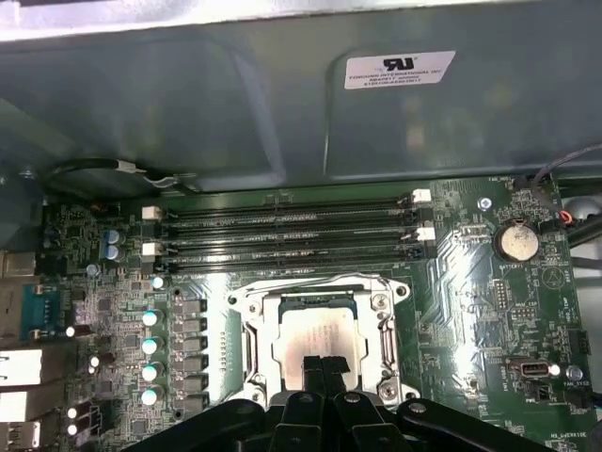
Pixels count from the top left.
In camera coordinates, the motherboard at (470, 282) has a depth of 20.6 centimeters.
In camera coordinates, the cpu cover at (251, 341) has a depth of 20.2 centimeters.
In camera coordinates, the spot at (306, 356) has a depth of 18.4 centimeters.
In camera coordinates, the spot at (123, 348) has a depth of 20.9 centimeters.
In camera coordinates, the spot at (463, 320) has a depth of 20.3 centimeters.
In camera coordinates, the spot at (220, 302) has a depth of 21.0 centimeters.
